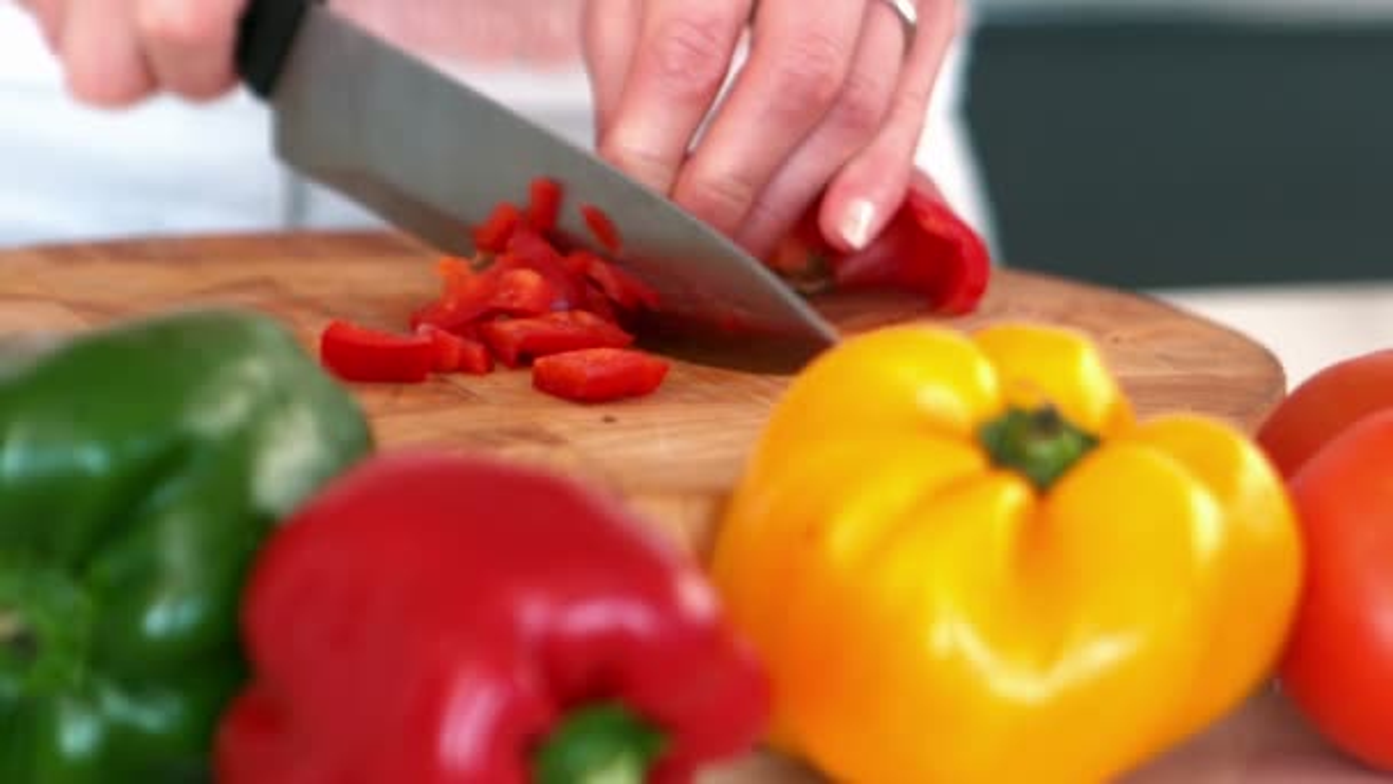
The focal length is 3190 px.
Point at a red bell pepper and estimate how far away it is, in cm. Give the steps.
Position in the image: (896, 255)
Opposite edges: (770, 255), (988, 255)
Span in pixels = 988 - 770 = 218 px
True span: about 5.2 cm
Distance = focal length * true span / span in pixels = 3190 * 5.2 / 218 = 76.1 cm
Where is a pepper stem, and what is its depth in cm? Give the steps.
Position in the image: (1036, 443)
Opposite edges: (979, 434), (1091, 450)
Span in pixels = sqrt((1091 - 979)^2 + (450 - 434)^2) = 113 px
True span: about 1.9 cm
Distance = focal length * true span / span in pixels = 3190 * 1.9 / 113 = 53.6 cm
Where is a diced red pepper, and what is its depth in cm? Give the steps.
Position in the image: (551, 335)
Opposite edges: (484, 340), (631, 335)
Span in pixels = sqrt((631 - 484)^2 + (340 - 335)^2) = 147 px
True span: about 3.1 cm
Distance = focal length * true span / span in pixels = 3190 * 3.1 / 147 = 67.3 cm
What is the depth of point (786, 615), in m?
0.528
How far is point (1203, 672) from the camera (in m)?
0.533
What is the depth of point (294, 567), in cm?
48.4
